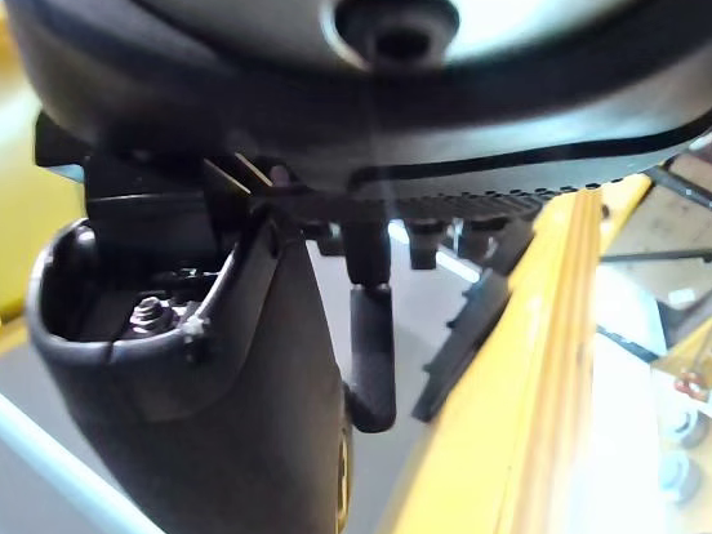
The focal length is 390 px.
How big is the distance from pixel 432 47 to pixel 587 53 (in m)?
0.02

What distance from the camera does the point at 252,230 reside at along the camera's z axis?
0.199 feet

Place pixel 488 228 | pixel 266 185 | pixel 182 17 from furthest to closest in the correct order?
pixel 488 228
pixel 266 185
pixel 182 17

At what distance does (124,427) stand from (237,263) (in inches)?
1.03

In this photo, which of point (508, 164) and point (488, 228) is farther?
point (488, 228)

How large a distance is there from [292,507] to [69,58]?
0.261 feet

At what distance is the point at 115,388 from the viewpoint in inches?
1.89

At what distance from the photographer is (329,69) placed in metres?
0.05

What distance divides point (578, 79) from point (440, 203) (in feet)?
0.09

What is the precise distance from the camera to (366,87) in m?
0.05

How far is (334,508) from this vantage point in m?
0.09

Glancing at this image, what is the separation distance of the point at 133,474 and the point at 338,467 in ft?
0.15

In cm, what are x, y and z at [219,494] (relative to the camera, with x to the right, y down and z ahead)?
(-2.2, 3.7, 6.3)

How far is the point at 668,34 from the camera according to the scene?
4.4cm

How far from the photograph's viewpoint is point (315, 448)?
0.251 ft

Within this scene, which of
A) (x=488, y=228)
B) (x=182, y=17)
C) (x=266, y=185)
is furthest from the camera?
(x=488, y=228)

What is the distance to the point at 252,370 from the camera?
5.9 cm

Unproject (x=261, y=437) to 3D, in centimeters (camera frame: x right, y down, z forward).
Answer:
(-1.5, 2.8, 6.3)

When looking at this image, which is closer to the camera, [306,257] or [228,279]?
[228,279]

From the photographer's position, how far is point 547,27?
0.140ft

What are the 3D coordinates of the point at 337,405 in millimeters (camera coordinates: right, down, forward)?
(-4, 31, 87)
